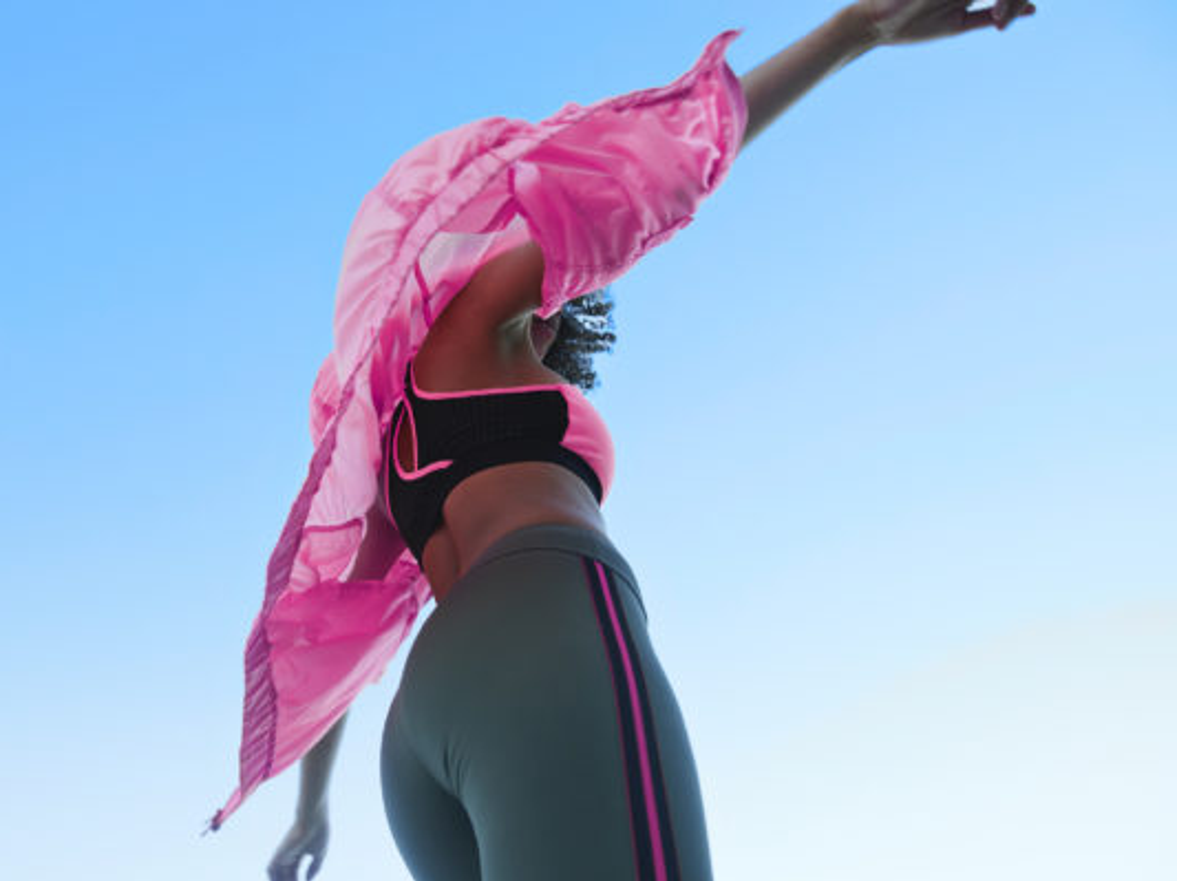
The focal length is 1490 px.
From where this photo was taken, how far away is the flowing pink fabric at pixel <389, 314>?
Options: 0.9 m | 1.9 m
1.9 m
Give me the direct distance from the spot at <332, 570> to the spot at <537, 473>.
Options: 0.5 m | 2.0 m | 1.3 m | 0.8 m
0.5 m
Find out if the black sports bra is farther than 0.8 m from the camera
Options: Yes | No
Yes
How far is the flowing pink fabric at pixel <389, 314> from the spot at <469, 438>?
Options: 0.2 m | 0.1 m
0.2 m
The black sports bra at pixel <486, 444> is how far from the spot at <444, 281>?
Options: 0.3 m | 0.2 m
0.3 m
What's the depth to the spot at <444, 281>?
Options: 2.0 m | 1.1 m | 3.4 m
2.0 m
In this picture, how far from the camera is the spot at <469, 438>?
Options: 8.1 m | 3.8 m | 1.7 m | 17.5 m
1.7 m
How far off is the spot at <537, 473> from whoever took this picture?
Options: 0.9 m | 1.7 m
1.7 m
